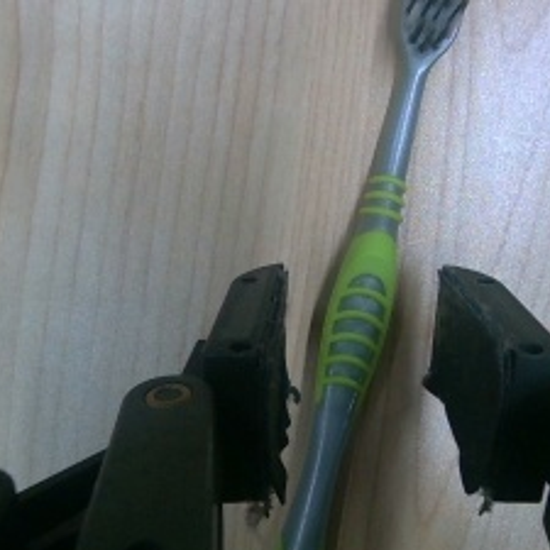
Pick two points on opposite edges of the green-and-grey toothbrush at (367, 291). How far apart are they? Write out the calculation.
Actual size: about 1.2 cm
Edges: (335, 284), (392, 298)
Apparent size = sqrt((392 - 335)^2 + (298 - 284)^2) = 59 px
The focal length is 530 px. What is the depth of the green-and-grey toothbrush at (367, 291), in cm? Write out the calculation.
Distance = focal length * actual size / apparent size = 530 * 1.2 / 59 = 10.8 cm
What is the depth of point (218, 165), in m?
0.117
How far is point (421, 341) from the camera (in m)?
0.118
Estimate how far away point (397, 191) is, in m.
0.110
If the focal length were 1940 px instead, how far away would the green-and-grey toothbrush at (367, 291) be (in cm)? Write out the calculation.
Distance = focal length * actual size / apparent size = 1940 * 1.2 / 59 = 39.5 cm
